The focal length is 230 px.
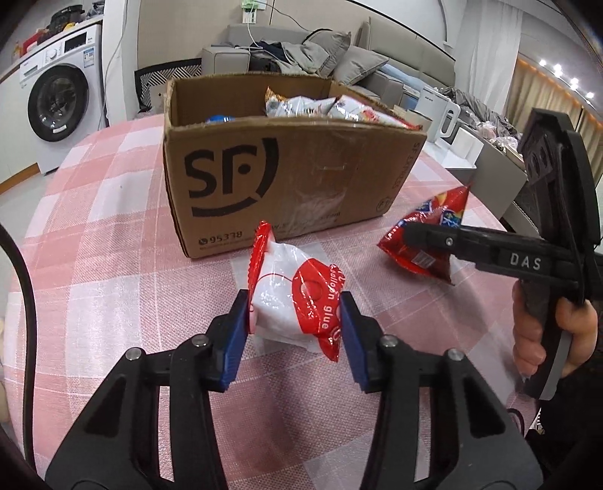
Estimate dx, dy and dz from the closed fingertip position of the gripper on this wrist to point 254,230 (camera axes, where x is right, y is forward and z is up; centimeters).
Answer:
(-3.8, 8.4, 4.0)

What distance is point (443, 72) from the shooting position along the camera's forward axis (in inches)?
97.36

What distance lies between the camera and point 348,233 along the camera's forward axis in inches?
10.69

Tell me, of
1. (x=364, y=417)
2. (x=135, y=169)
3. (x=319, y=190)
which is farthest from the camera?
(x=135, y=169)

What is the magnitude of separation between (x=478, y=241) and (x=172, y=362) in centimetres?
21.7

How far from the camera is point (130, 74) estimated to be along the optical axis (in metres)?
1.277

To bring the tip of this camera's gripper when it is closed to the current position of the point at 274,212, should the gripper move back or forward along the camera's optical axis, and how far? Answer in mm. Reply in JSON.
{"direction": "forward", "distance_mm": 76}

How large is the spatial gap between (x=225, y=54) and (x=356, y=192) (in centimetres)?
177.3

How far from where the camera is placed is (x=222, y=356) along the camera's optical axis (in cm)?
7.1

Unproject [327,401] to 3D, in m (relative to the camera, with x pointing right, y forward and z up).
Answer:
(0.025, 0.147, -0.129)

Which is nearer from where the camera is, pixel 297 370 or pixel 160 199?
pixel 297 370

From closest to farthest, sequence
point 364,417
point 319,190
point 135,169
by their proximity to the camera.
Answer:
point 364,417
point 319,190
point 135,169

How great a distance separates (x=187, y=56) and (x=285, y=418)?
262.7 cm

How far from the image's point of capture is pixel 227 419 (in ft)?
0.412

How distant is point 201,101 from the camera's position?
0.262 metres

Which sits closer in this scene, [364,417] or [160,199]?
[364,417]

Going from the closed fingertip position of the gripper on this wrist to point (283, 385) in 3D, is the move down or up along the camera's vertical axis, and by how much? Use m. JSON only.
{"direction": "down", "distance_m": 0.080}

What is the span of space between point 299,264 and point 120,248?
20.7cm

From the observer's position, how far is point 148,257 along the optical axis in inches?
8.11

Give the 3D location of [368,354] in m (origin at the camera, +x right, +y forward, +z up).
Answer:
(0.026, 0.071, -0.041)

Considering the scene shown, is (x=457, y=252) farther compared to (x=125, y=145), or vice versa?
(x=125, y=145)

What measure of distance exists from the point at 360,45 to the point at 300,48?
0.776 m

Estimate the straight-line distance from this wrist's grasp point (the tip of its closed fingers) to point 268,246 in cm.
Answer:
3.4

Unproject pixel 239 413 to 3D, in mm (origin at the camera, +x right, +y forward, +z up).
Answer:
(-41, 131, -131)

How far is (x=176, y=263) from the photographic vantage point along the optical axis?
209 millimetres

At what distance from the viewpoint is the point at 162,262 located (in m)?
0.206

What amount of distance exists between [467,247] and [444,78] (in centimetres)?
425.4
